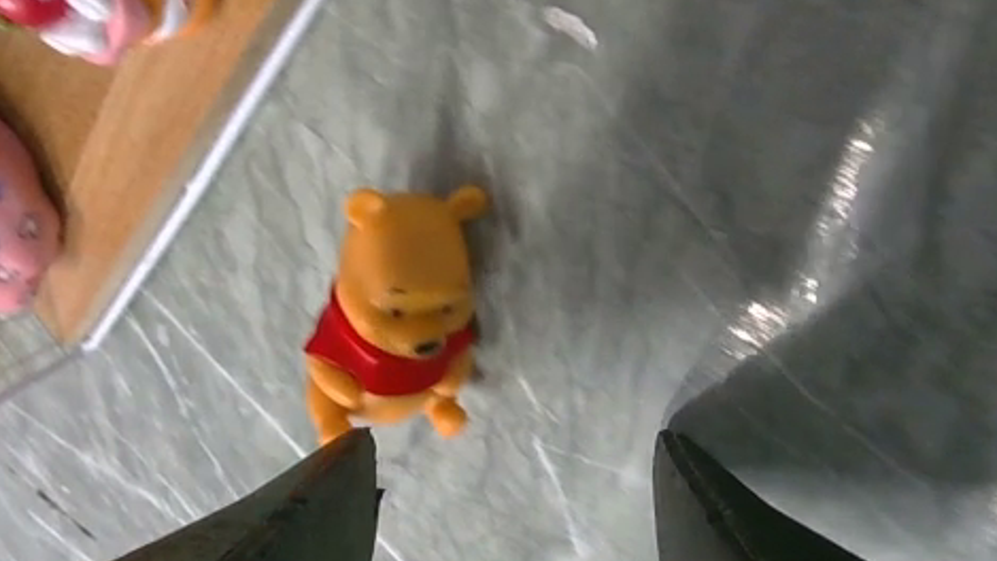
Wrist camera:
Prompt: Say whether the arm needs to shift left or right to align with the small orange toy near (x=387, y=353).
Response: Left!

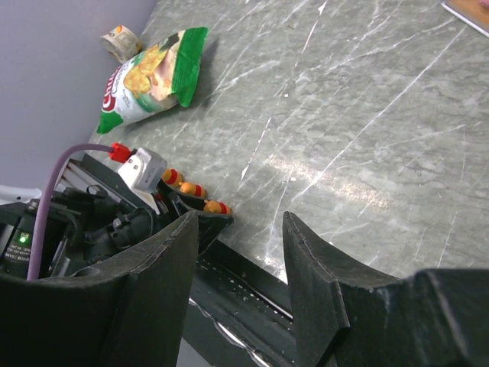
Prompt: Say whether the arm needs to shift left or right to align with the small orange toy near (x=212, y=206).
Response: Left!

